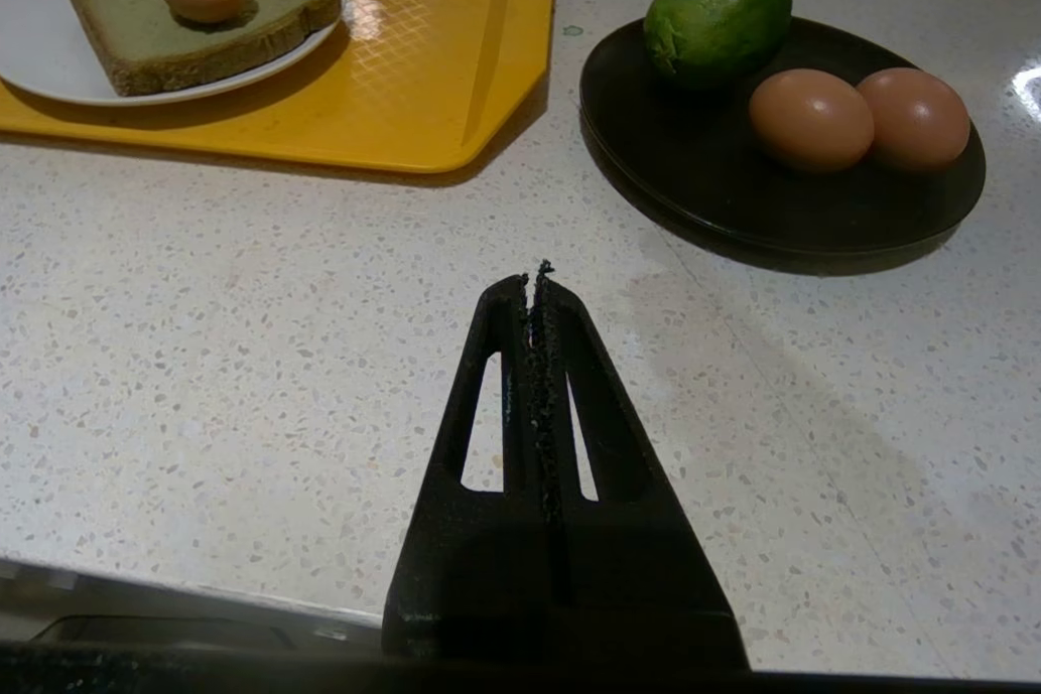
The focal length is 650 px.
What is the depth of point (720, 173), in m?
0.305
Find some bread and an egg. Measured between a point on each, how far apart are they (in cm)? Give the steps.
Bread: at (164, 55), depth ≈ 31.5 cm
Egg: at (809, 113), depth ≈ 28.7 cm
Offset across the image ≈ 30.3 cm
Depth offset = 31.5 - 28.7 = 2.8 cm
Straight-line distance = √(offset across the image² + depth offset²) = √(30.3² + 2.8²) = 30.4 cm
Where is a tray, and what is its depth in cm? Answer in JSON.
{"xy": [402, 96], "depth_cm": 34.1}
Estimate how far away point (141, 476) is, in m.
0.222
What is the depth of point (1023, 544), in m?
0.220
